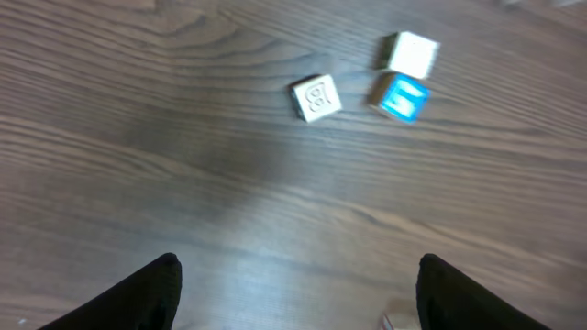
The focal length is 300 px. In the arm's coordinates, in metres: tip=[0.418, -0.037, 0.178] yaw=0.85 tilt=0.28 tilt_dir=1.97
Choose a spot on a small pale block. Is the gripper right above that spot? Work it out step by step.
Small pale block: pixel (315, 94)
Where the gripper would land: (269, 162)
Offset right in the picture: about 0.034 m
Offset up in the picture: about 0.059 m
Picture right, in the arm's axes = (cos(yaw), sin(yaw)) = (cos(0.85), sin(0.85)) = (0.660, 0.751)
Picture up, in the arm's axes = (-sin(yaw), cos(yaw)) = (-0.751, 0.660)
Move = offset right * picture right + offset up * picture up = 0.034 * (0.660, 0.751) + 0.059 * (-0.751, 0.660) = (-0.022, 0.064) m
Goal = tip + move = (0.418, -0.037) + (-0.022, 0.064) = (0.396, 0.027) m
Distance to move = sqrt((-0.022)^2 + 0.064^2) = 0.068 m
Lined up (within 0.02 m)? 0.068 >= 0.02, so no
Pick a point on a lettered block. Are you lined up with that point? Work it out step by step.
Lettered block: pixel (400, 96)
Where the gripper would land: (269, 162)
Offset right in the picture: about 0.103 m
Offset up in the picture: about 0.059 m
Picture right, in the arm's axes = (cos(yaw), sin(yaw)) = (cos(0.85), sin(0.85)) = (0.660, 0.751)
Picture up, in the arm's axes = (-sin(yaw), cos(yaw)) = (-0.751, 0.660)
Move = offset right * picture right + offset up * picture up = 0.103 * (0.660, 0.751) + 0.059 * (-0.751, 0.660) = (0.024, 0.116) m
Goal = tip + move = (0.418, -0.037) + (0.024, 0.116) = (0.442, 0.079) m
Distance to move = sqrt(0.024^2 + 0.116^2) = 0.118 m
Lined up (within 0.02 m)? 0.118 >= 0.02, so no
